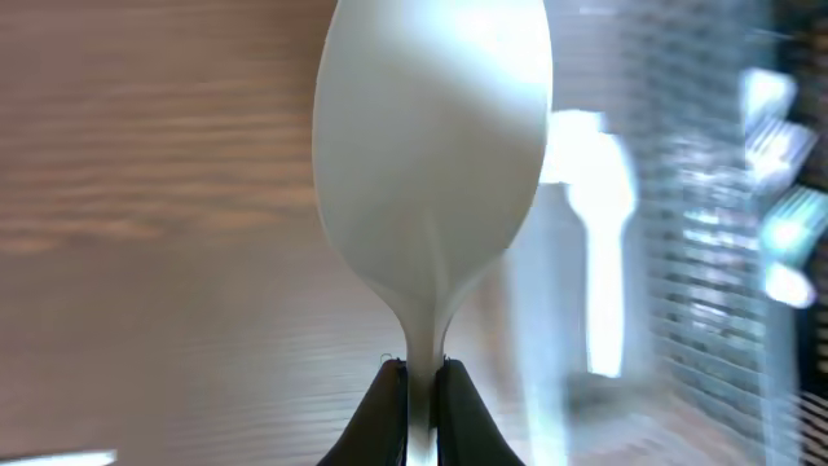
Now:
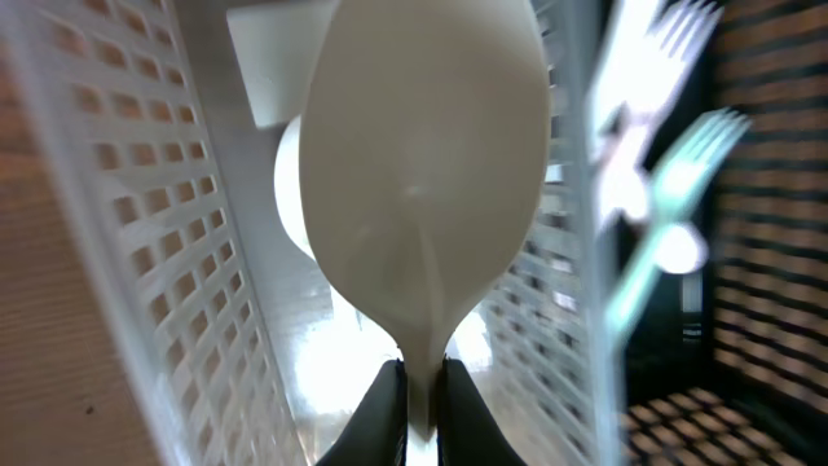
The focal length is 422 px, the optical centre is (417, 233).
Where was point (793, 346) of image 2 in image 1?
out of view
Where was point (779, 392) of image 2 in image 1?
out of view
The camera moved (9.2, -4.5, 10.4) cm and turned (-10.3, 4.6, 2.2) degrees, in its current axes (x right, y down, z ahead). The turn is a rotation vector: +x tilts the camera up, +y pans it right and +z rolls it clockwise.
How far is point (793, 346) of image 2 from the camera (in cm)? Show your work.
Same point in image 1: out of view, so can't triangulate
Estimated depth ≈ 19.0 cm
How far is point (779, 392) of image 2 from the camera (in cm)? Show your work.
Same point in image 1: out of view, so can't triangulate
Estimated depth ≈ 20.1 cm
